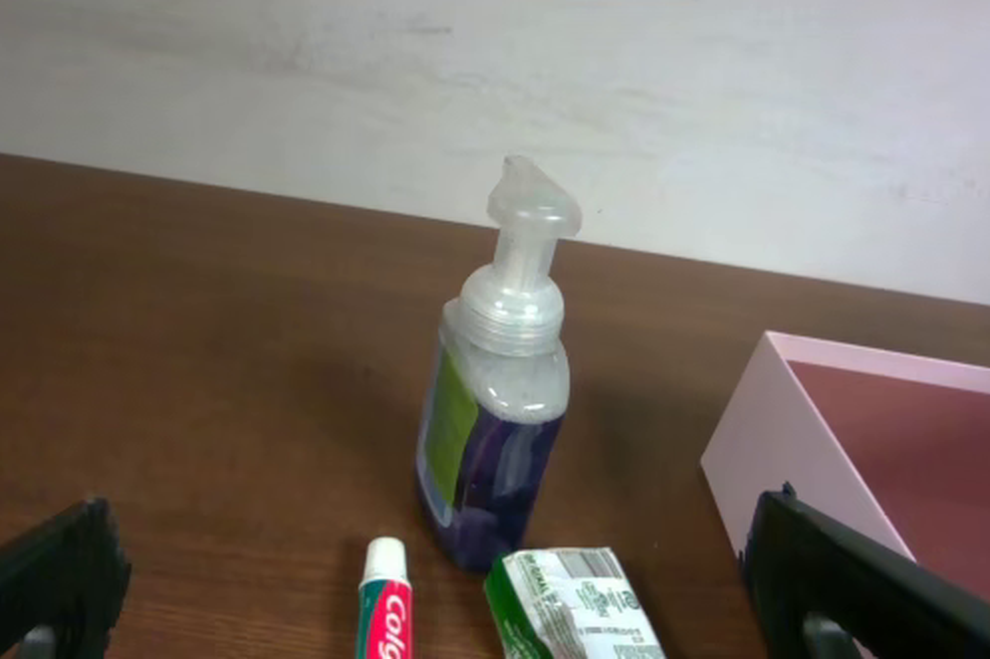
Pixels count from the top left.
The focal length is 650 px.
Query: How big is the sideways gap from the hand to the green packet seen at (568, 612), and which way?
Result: 2 in to the right
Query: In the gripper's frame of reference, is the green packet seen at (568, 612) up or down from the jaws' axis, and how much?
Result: 5 in down
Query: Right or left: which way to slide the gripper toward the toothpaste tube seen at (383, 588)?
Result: Left
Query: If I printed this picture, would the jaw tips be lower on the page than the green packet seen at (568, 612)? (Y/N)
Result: N
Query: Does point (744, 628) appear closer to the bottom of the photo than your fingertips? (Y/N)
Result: Y
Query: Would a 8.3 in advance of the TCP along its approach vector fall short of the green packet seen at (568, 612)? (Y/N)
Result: N
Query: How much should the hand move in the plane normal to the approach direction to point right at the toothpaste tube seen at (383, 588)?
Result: 1 in to the left; 5 in down
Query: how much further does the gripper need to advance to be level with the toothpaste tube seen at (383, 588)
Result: 4 in
